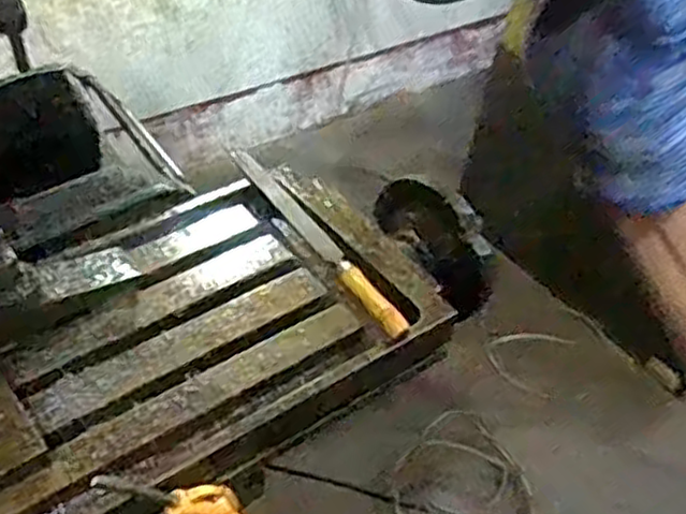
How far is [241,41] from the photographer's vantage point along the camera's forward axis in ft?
6.692

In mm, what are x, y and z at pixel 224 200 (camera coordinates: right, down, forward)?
(-111, -52, 718)

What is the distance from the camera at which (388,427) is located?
5.060ft

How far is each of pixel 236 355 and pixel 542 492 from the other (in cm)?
115.6

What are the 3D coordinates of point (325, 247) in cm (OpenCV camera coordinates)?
(-1.6, -0.8, 67.8)

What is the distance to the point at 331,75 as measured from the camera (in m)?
2.321

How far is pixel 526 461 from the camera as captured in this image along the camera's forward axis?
1.579m

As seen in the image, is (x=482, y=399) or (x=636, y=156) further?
(x=482, y=399)

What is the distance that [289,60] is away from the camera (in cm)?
219.7

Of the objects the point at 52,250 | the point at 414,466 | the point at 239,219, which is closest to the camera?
the point at 52,250

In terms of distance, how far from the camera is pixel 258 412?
1.882 ft

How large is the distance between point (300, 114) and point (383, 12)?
0.367 meters

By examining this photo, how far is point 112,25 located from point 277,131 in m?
0.648

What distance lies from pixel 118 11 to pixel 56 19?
14.8 cm

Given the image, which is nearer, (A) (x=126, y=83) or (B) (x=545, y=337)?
(B) (x=545, y=337)

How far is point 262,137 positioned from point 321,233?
1627mm

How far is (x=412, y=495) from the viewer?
1.503 meters

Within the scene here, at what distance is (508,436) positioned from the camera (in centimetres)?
158.4

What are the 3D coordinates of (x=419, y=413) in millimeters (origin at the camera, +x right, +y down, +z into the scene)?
(150, 316, 1562)

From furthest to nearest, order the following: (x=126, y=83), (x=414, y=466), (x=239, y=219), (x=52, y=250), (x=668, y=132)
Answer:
(x=126, y=83) → (x=414, y=466) → (x=239, y=219) → (x=52, y=250) → (x=668, y=132)

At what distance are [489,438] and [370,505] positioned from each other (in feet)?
0.904

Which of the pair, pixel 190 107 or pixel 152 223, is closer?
pixel 152 223

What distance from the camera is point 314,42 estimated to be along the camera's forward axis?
7.236 ft
